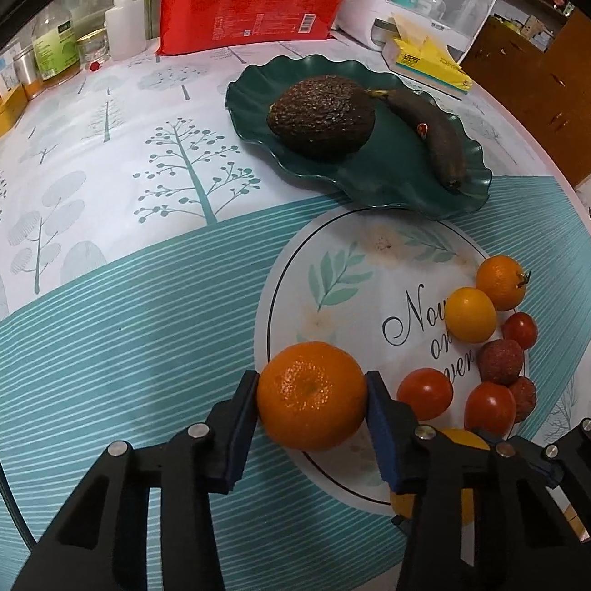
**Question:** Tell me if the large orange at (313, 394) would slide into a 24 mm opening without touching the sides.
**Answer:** no

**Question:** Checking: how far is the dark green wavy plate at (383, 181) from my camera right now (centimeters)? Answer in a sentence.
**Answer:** The dark green wavy plate at (383, 181) lies at roughly 18.5 cm from the camera.

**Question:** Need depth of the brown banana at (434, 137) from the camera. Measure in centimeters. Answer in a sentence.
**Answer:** In this image, the depth of the brown banana at (434, 137) is roughly 19.3 cm.

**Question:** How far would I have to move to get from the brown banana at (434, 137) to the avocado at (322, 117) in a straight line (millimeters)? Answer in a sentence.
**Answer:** In the real scene, the brown banana at (434, 137) and the avocado at (322, 117) are separated by 123 mm, point to point.

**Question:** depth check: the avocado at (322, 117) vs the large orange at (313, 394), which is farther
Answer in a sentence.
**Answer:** Depth comparison of the avocado at (322, 117) and the large orange at (313, 394): the farther is the avocado.

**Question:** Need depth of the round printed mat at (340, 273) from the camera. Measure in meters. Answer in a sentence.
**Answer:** In camera coordinates, the round printed mat at (340, 273) has a depth of 0.158 m.

